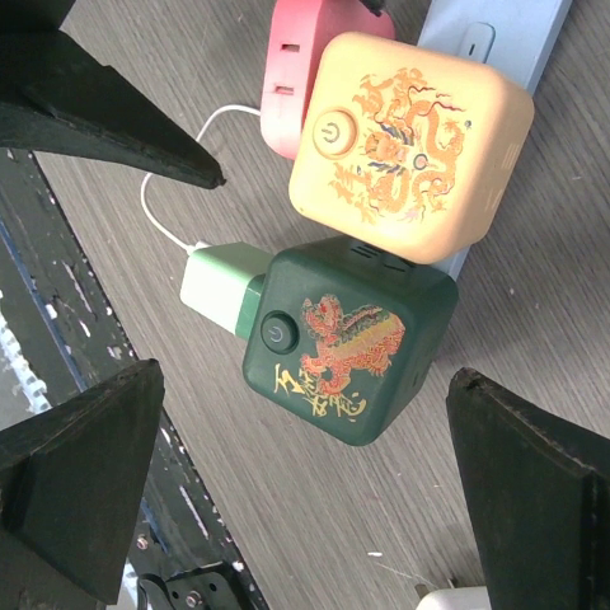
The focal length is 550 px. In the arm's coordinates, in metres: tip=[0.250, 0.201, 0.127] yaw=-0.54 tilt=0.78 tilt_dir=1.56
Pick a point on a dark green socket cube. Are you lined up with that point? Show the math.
Dark green socket cube: at (355, 310)
Going straight down, the gripper lands at: (350, 347)
Offset right in the picture: about 0.002 m
Offset up in the picture: about 0.012 m
Picture right, in the arm's axes = (cos(yaw), sin(yaw)) = (cos(-0.54), sin(-0.54)) = (0.858, -0.514)
Picture up, in the arm's axes = (-sin(yaw), cos(yaw)) = (0.514, 0.858)
Move = offset right * picture right + offset up * picture up = 0.002 * (0.858, -0.514) + 0.012 * (0.514, 0.858) = (0.008, 0.009) m
Target = tip + move = (0.250, 0.201) + (0.008, 0.009) = (0.258, 0.210) m
Distance to move = sqrt(0.008^2 + 0.009^2) = 0.012 m
Lined up (within 0.02 m)? 0.012 < 0.02, so yes
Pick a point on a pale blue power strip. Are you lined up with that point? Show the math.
Pale blue power strip: at (501, 32)
Going straight down, the gripper lands at: (350, 347)
Offset right in the picture: about 0.033 m
Offset up in the picture: about 0.103 m
Picture right, in the arm's axes = (cos(yaw), sin(yaw)) = (cos(-0.54), sin(-0.54)) = (0.858, -0.514)
Picture up, in the arm's axes = (-sin(yaw), cos(yaw)) = (0.514, 0.858)
Move = offset right * picture right + offset up * picture up = 0.033 * (0.858, -0.514) + 0.103 * (0.514, 0.858) = (0.081, 0.071) m
Target = tip + move = (0.250, 0.201) + (0.081, 0.071) = (0.331, 0.272) m
Distance to move = sqrt(0.081^2 + 0.071^2) = 0.108 m
Lined up (within 0.02 m)? 0.108 >= 0.02, so no
